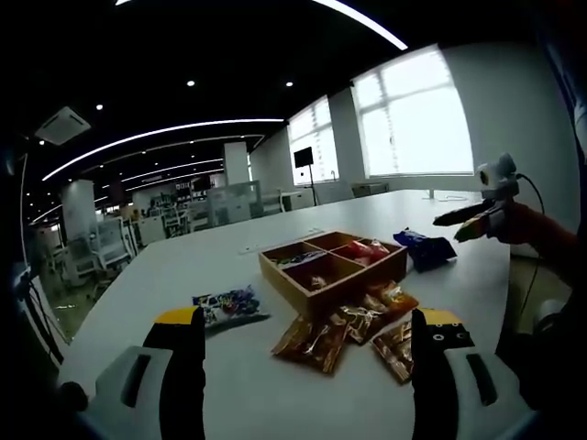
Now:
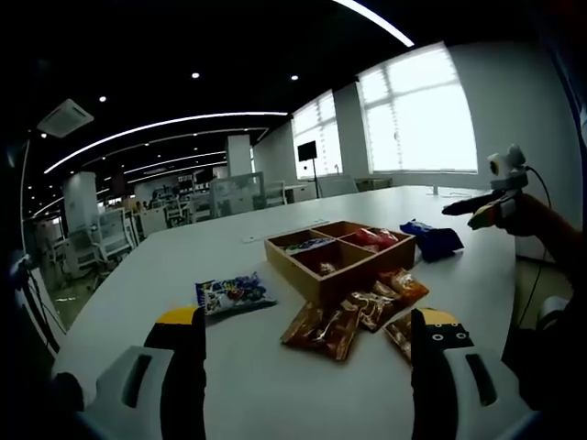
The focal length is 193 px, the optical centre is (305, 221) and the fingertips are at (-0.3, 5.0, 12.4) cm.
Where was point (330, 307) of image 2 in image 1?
[319, 321]
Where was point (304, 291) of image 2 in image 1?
[296, 305]
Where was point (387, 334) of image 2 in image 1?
[374, 347]
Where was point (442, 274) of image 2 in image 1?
[434, 283]
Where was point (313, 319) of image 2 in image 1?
[303, 332]
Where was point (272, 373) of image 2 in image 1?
[264, 383]
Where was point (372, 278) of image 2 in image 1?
[362, 291]
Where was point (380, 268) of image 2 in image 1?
[369, 281]
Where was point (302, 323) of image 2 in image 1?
[292, 336]
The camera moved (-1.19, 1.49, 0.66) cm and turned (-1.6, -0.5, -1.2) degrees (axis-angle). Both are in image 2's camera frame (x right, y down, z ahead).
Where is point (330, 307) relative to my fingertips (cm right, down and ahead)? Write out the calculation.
Match in image 1: (319, 321)
Lens distortion: small
Corrected for the turn = (319, 321) rotated by (1.6, 0.5, 1.2) degrees = (318, 315)
Shift in x = 318 − 330 = -12 px
Pixels from centre = 318 − 305 = 13 px
Depth = (focal length × move right − pixels from centre × move ahead) / shift = (193 × (-1.19) − 13 × 0.66) / (-12) = (-229.67 − 8.58) / (-12) = -238.25 / (-12) = 19.9 cm
Right of the camera ≈ 2.7 cm
Down from the camera ≈ 9.6 cm
From the fingertips = (right, down, depth) − fingertips = (2.7, 9.6, 19.9) − (-0.3, 5.0, 12.4) = (3.0, 4.6, 7.5) cm
Between the fingers? no
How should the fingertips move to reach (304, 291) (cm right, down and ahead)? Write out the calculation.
Match in image 1: (296, 305)
Lens distortion: small
Corrected for the turn = (296, 305) rotated by (1.6, 0.5, 1.2) degrees = (296, 298)
Shift in x = 296 − 304 = -8 px, too small to triangulate
Depth ≈ 24.9 cm
Right of the camera ≈ -0.2 cm
Down from the camera ≈ 9.5 cm
From the fingertips = (right, down, depth) − fingertips = (-0.2, 9.5, 24.9) − (-0.3, 5.0, 12.4) = (0.1, 4.5, 12.5) cm
Between the fingers? no
